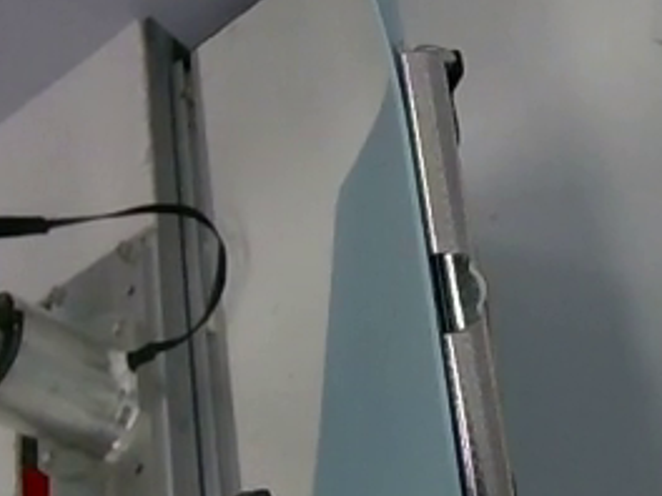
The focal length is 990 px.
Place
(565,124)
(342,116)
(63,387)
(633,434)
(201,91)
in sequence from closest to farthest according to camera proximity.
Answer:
(633,434)
(565,124)
(63,387)
(342,116)
(201,91)

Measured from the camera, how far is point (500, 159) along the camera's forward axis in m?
0.485

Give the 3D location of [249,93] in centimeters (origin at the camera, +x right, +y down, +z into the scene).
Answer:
(-4.8, -9.5, 64.9)

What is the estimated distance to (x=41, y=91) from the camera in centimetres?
79.7

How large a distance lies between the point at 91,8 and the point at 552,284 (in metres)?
0.446

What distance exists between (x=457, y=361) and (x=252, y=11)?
1.837 feet

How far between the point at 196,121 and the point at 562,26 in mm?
268

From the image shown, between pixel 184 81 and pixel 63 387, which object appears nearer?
pixel 63 387

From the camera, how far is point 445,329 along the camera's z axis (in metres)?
0.166

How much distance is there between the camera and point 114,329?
23.38 inches

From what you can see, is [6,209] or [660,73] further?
[6,209]

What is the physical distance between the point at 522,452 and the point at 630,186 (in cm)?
12.7

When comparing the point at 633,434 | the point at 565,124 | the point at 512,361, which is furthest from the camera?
the point at 565,124

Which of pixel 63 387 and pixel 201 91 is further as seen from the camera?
pixel 201 91

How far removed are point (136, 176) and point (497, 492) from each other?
53.5 centimetres

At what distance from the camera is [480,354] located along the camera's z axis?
0.162 meters

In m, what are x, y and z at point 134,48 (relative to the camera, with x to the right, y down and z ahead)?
(-0.134, -0.137, 0.738)

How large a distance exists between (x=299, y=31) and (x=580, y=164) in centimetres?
25.3

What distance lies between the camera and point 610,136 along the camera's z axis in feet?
1.466

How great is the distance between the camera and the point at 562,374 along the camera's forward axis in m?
0.405

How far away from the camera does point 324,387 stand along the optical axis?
489 millimetres

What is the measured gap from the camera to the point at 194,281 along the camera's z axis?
23.19 inches

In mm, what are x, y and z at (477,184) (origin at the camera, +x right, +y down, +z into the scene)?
(72, -31, 487)
